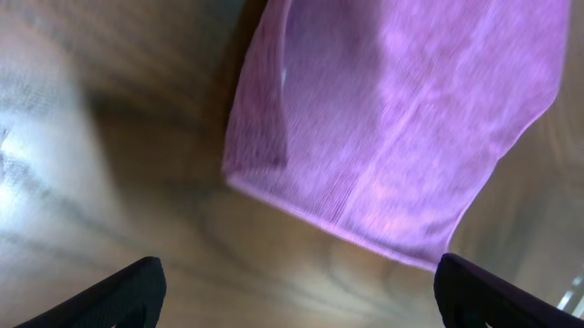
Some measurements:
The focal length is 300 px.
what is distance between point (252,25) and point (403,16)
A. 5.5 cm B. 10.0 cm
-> B. 10.0 cm
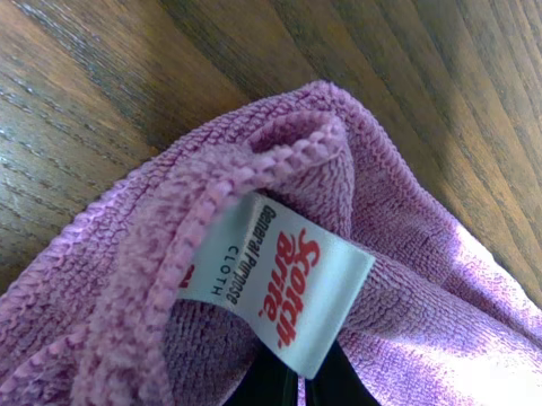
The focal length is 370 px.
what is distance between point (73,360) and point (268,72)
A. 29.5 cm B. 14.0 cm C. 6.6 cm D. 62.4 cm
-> C. 6.6 cm
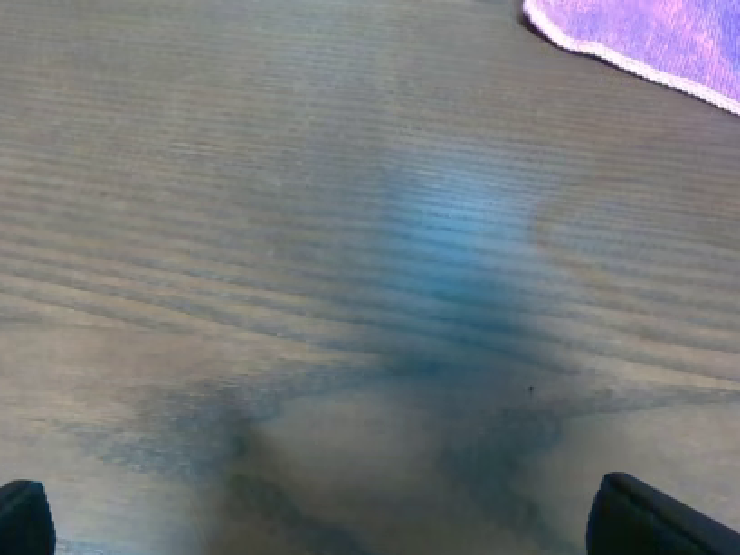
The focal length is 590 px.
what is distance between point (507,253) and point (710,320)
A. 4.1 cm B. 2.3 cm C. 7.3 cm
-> C. 7.3 cm
